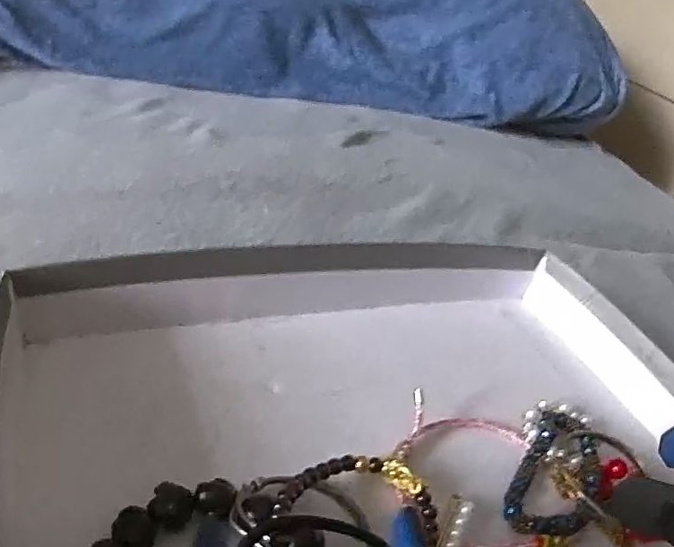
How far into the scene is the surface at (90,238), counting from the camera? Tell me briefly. Looks like 29.9 centimetres.
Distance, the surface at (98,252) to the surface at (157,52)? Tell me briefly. Roughly 59.0 centimetres.
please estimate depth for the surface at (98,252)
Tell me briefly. Estimated at 28.8 centimetres.
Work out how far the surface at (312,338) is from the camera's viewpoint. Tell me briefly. Around 24.8 centimetres.
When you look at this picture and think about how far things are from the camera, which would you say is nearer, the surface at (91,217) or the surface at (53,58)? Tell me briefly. That's the surface at (91,217).
